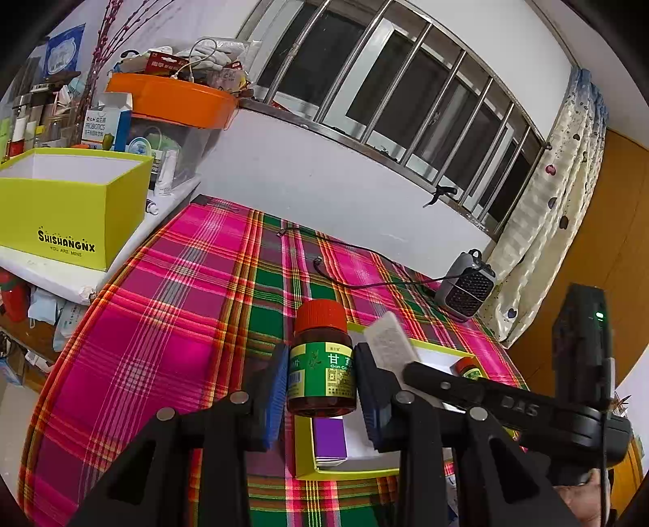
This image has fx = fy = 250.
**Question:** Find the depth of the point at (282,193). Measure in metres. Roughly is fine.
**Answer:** 0.63 metres, roughly.

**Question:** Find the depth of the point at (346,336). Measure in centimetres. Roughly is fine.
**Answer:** Roughly 12 centimetres.

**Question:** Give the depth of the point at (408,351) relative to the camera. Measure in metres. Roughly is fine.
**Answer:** The depth is 0.19 metres.

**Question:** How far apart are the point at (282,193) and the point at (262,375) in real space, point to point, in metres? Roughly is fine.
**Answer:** That's roughly 0.62 metres.

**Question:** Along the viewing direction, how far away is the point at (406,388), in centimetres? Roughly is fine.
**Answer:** The depth is 17 centimetres.

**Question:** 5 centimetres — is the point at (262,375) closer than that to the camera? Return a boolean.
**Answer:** false

